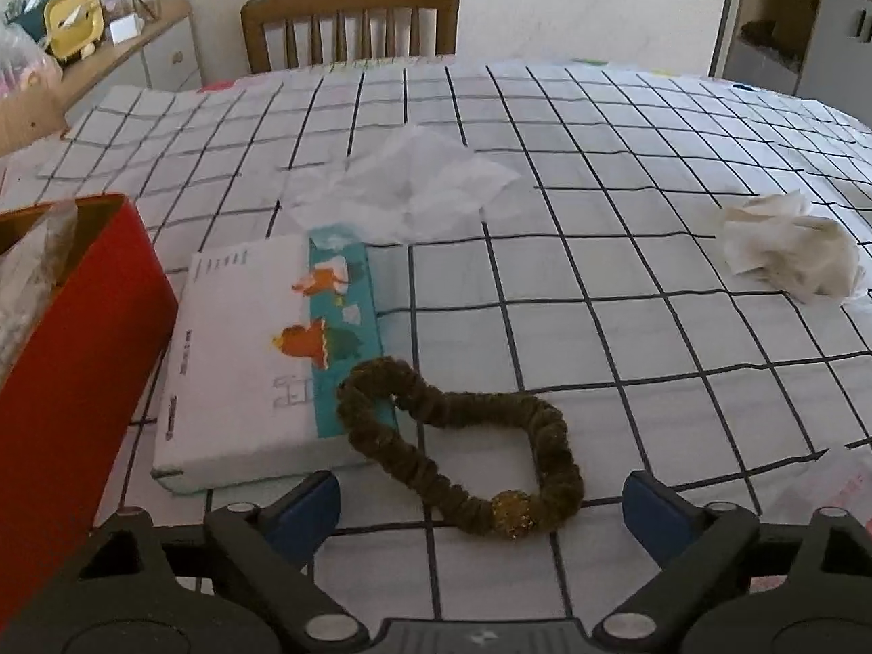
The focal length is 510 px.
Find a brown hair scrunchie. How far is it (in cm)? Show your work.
Location: (511, 515)
Endpoints: (342, 422), (583, 486)
Size in pixels = sqrt((583 - 342)**2 + (486 - 422)**2) = 249 px
Actual size ~ 7.6 cm
Distance = focal length * actual size / size in pixels = 510 * 7.6 / 249 = 15.6 cm
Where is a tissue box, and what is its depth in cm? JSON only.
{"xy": [277, 317], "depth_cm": 17.6}
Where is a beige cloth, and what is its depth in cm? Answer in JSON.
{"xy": [808, 255], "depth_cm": 22.0}
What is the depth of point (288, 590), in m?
0.067
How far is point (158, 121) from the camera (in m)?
0.353
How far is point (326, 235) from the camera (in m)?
0.211
